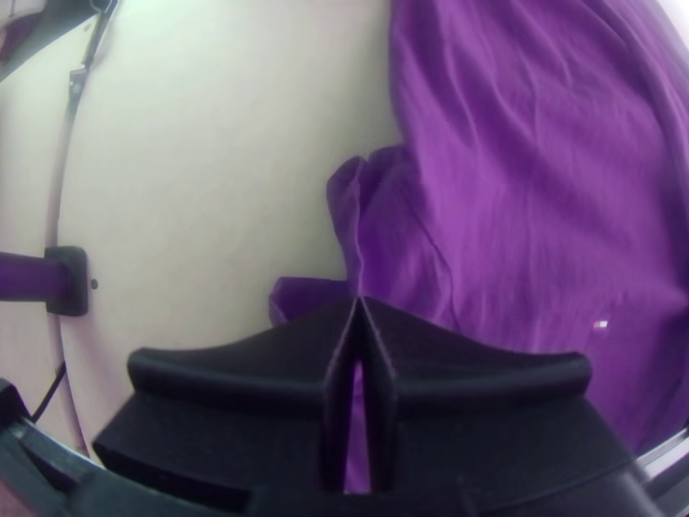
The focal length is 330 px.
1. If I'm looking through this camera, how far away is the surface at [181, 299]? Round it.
16 centimeters
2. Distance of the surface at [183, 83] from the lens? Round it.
17 centimeters
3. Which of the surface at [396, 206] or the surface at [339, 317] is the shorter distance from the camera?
The surface at [339, 317]
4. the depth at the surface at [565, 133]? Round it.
14 centimeters
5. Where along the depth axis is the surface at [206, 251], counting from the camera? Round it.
16 centimeters
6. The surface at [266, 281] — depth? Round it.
16 centimeters
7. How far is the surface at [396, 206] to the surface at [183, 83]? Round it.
16 centimeters
